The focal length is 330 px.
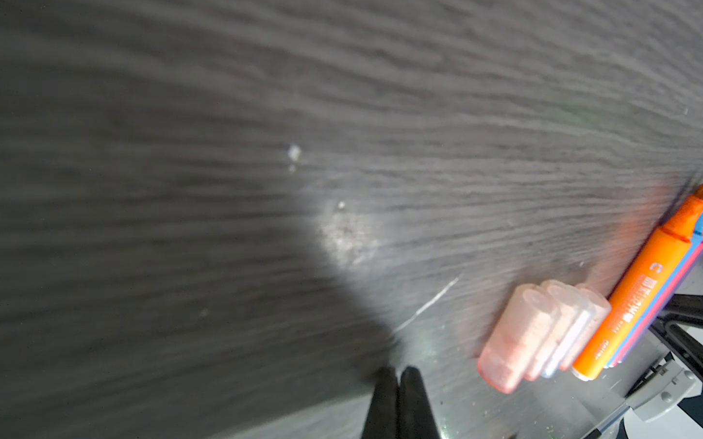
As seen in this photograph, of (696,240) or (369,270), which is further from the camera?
(696,240)

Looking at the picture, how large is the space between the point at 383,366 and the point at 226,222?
0.209ft

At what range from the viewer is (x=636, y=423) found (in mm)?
632

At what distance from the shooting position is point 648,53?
0.073 m

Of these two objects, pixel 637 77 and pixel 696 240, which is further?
pixel 696 240

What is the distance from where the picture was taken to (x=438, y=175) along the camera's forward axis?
65 mm

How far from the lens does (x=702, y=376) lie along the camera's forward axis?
187 millimetres

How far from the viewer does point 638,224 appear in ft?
0.432

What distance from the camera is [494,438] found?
20.3 cm

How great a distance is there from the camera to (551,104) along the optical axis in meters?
0.067

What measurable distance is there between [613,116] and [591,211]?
3.5 cm

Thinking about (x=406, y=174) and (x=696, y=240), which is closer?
(x=406, y=174)

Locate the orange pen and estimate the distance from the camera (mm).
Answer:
[634,298], 156 mm

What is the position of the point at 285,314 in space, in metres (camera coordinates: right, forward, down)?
(-0.012, 0.067, 0.017)

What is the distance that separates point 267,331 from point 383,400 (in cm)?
3.3

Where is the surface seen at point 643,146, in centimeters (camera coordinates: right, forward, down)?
(9.9, 9.6, -2.3)

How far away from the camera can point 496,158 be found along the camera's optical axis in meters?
0.069
